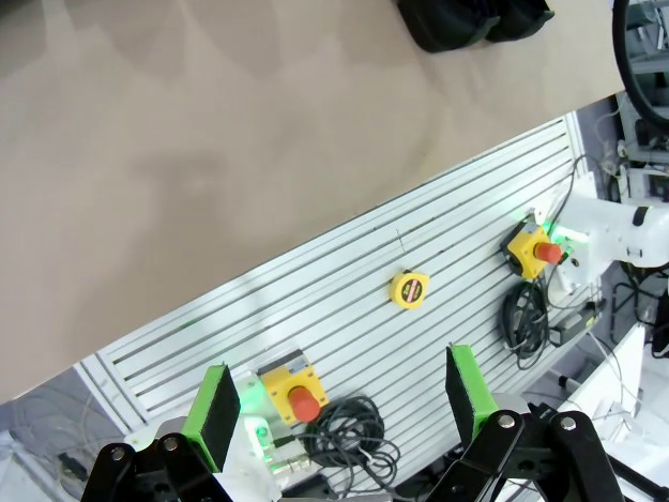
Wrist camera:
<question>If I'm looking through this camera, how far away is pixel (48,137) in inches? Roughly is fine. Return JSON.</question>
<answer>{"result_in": 11}</answer>
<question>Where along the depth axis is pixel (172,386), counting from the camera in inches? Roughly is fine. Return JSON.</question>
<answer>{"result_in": 20}</answer>
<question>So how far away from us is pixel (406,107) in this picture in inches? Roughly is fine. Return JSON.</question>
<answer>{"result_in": 16}</answer>
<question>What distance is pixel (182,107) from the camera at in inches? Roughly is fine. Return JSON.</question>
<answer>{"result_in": 13}</answer>
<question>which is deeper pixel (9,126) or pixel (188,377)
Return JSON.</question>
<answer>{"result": "pixel (188,377)"}</answer>
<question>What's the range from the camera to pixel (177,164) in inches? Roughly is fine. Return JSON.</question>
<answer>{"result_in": 13}</answer>
